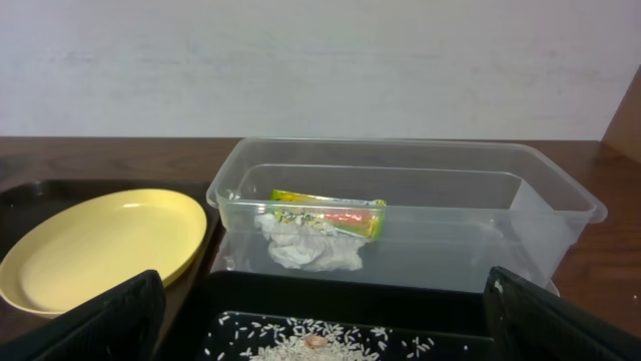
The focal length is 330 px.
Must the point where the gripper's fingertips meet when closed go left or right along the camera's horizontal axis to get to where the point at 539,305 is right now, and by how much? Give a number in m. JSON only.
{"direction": "right", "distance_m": 0.050}

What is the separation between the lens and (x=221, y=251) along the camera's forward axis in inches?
13.32

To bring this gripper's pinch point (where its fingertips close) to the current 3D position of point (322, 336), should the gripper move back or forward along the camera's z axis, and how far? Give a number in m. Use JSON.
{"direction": "forward", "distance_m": 0.167}

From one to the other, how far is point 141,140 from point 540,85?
0.725m

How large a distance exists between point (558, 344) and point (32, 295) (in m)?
0.386

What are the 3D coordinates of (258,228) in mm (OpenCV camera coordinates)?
(-51, 43, 283)

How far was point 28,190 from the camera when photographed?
0.432 metres

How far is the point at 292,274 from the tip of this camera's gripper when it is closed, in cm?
21.4

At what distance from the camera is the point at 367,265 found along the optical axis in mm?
295

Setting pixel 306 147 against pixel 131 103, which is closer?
pixel 306 147

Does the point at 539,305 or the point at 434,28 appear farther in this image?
the point at 434,28

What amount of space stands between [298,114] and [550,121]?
0.466 metres

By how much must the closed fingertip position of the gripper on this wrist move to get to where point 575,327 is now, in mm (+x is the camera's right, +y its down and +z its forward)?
(51, -6, -32)

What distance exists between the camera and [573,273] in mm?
330

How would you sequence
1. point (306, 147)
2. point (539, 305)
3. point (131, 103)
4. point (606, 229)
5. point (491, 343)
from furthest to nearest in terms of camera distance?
1. point (131, 103)
2. point (606, 229)
3. point (306, 147)
4. point (491, 343)
5. point (539, 305)

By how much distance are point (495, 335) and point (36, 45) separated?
0.733 meters

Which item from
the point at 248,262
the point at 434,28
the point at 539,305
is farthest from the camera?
the point at 434,28

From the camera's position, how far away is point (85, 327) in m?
0.065

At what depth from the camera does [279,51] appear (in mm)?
540

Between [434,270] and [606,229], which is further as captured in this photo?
[606,229]

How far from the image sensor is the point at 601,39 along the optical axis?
52.5cm

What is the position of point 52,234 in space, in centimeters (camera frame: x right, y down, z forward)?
(-29.1, 6.1, 35.3)

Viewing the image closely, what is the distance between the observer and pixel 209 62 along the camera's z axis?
0.549 metres

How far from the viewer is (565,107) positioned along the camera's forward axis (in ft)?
1.915

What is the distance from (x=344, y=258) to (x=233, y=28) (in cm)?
42.1

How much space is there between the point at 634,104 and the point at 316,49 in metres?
0.556

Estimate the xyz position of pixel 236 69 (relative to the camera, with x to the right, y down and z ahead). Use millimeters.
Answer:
(-138, -187, 555)
